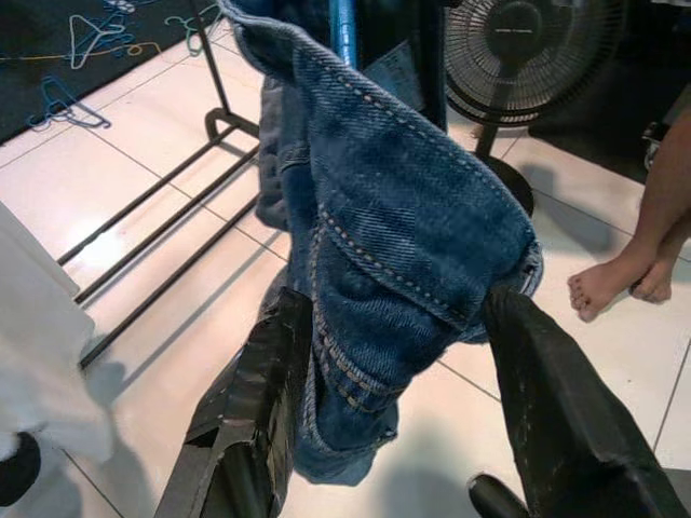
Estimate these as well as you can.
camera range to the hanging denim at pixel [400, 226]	3.8 inches
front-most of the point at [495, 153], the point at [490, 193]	the point at [490, 193]
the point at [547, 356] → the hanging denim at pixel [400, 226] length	1.6 inches
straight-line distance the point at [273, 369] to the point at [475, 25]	32.6 inches
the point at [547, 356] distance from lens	2.9 inches
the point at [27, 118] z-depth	48.1 inches
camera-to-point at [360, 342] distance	4.3 inches
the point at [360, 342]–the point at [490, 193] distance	1.9 inches
